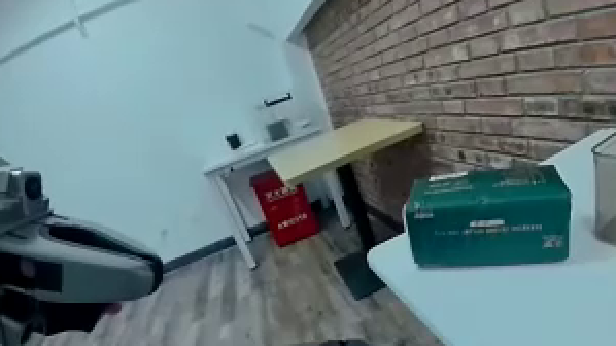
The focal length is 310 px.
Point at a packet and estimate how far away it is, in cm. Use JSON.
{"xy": [489, 219], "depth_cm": 28.5}
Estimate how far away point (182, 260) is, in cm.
238.5
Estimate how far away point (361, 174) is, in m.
2.243
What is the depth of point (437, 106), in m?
1.117
